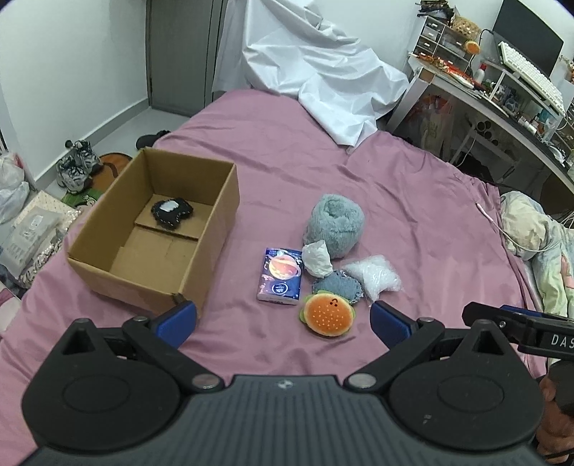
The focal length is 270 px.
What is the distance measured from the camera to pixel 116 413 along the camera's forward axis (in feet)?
0.133

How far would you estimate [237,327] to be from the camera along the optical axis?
298 mm

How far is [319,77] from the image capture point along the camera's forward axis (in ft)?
2.272

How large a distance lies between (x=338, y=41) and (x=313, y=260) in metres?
0.860

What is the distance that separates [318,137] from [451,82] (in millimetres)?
408

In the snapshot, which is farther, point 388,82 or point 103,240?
point 388,82

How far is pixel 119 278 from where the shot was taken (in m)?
0.216

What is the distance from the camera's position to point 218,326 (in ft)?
0.969

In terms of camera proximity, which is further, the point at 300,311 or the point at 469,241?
the point at 469,241

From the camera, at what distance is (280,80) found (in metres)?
0.672

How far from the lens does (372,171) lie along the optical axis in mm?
527

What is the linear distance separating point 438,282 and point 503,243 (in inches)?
11.88

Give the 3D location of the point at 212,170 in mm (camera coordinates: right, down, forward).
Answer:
(-96, -93, 341)

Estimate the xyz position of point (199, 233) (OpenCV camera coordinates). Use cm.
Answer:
(-11.8, -0.9, 36.0)

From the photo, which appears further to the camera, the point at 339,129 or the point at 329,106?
the point at 329,106

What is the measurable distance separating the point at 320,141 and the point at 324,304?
39.9 centimetres

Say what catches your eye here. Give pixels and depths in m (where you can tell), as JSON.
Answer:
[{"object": "crumpled white plastic sheet", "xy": [316, 68], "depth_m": 0.721}, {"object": "open cardboard box", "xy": [201, 247], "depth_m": 0.256}, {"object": "tissue pack", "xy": [281, 275], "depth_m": 0.328}, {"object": "bundled blanket", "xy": [538, 237]}, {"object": "burger plush", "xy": [327, 314], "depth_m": 0.282}, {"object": "cluttered desk", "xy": [502, 86]}]

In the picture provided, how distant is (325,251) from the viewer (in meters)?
0.321
